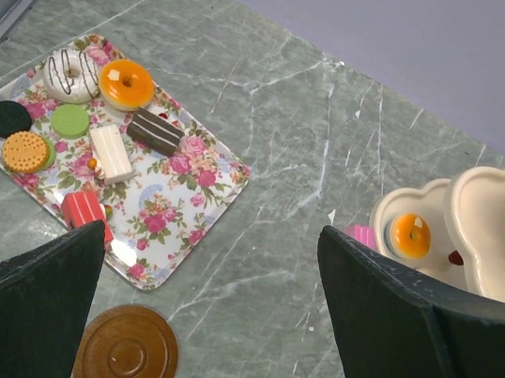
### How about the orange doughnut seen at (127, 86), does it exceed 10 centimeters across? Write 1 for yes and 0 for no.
0

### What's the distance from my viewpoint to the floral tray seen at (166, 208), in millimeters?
In this image, the depth of the floral tray seen at (166, 208) is roughly 462 millimeters.

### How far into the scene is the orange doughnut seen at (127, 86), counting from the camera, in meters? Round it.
The range from the camera to the orange doughnut seen at (127, 86) is 0.48 meters.

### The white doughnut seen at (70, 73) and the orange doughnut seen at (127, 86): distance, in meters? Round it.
The distance from the white doughnut seen at (70, 73) to the orange doughnut seen at (127, 86) is 0.07 meters.

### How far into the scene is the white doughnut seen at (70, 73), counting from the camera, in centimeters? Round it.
Measured from the camera, the white doughnut seen at (70, 73) is 46 centimeters away.

